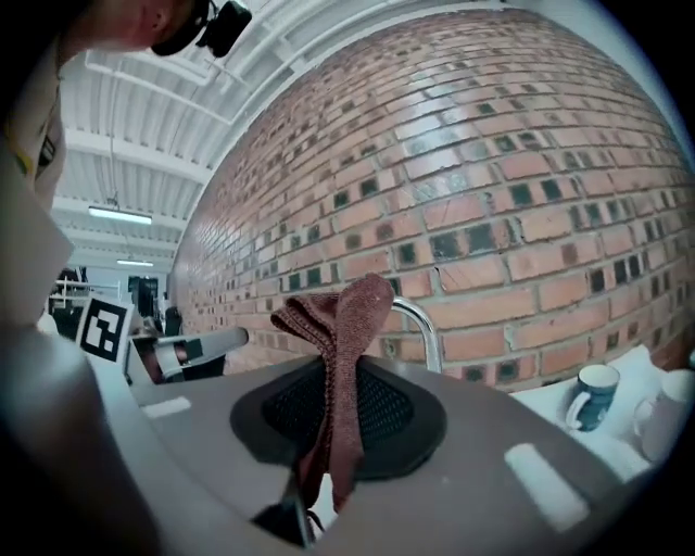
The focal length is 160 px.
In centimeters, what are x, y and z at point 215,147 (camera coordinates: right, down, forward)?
(-143.1, -140.3, 122.6)

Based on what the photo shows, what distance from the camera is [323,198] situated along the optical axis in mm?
431

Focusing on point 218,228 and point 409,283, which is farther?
point 218,228

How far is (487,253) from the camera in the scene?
23.4 centimetres

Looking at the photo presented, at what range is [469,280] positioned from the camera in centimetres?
24.9

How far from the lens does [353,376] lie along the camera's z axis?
3.73 inches

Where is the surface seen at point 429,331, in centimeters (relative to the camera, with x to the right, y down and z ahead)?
(11.9, 8.1, 21.3)

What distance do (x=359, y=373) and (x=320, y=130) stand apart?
0.680 metres

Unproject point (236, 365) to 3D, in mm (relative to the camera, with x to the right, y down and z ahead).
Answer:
(-563, 461, 684)

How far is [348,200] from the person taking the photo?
38.7 centimetres

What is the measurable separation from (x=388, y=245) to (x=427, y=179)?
0.163 metres

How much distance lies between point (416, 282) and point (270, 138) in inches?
37.40

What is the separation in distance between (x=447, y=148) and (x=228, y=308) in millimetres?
1045

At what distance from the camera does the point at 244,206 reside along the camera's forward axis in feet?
2.285

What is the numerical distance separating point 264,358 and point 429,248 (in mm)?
645

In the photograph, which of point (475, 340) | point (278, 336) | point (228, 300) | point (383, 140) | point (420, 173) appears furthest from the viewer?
point (228, 300)

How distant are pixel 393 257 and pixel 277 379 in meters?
0.299

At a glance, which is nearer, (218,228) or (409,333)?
(409,333)

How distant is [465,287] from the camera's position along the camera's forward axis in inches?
9.94

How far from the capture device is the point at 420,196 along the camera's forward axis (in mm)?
297

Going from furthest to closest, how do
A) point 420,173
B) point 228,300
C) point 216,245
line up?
point 216,245 > point 228,300 > point 420,173

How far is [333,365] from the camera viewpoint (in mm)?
96

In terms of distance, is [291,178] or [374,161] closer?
[374,161]
